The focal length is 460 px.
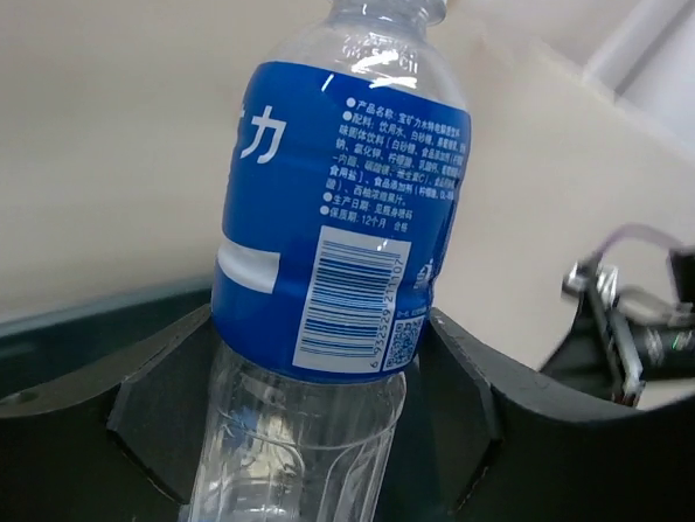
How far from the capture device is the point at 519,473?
6.9 cm

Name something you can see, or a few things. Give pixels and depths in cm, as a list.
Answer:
- bottle [334, 249]: 10.6 cm

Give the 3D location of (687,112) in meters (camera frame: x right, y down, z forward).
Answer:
(0.638, -0.279, 0.871)

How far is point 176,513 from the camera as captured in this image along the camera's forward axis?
0.104m

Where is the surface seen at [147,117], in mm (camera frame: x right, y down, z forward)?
(-235, -169, 532)

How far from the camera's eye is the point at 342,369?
0.112m

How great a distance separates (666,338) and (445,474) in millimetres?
375

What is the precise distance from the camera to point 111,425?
74 mm

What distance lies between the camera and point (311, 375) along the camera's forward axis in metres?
0.112

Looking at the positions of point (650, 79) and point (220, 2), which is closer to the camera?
point (220, 2)

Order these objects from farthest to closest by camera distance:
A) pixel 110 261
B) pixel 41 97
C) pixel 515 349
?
pixel 515 349 → pixel 110 261 → pixel 41 97

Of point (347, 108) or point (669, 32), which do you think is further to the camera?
point (669, 32)

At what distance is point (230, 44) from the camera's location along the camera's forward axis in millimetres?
525

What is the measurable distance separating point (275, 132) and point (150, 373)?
58 mm

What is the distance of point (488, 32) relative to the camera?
0.770 meters

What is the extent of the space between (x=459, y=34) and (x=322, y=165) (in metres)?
0.754

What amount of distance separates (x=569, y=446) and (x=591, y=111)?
77.3 centimetres

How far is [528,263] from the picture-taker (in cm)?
81.4
